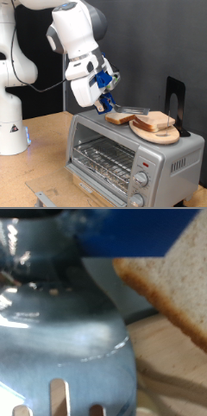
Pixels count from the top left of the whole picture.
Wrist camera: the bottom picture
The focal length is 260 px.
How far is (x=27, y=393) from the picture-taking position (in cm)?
7.8

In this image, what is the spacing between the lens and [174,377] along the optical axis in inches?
5.57

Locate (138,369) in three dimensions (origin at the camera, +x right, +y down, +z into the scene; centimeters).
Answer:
(1.8, 2.9, 13.5)

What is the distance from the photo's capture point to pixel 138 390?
11.5 cm

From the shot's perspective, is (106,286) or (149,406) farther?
(106,286)

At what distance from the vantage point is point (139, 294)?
0.136m

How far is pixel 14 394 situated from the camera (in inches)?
3.05

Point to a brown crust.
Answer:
[168, 309]

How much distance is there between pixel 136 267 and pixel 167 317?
30mm

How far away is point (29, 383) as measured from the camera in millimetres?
78

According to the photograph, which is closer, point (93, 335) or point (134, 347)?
point (93, 335)

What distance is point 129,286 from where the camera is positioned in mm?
132

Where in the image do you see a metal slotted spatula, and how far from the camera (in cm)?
[55, 338], 7.9 cm

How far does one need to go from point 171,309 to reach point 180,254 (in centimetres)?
2.7

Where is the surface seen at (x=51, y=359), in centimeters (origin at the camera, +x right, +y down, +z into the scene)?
(-1.6, 1.4, 7.9)

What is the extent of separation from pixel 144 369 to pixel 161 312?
0.030 m

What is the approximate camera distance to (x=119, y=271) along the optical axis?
0.123m

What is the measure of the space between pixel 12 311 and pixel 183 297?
0.084 m

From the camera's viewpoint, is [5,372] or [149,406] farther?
[149,406]
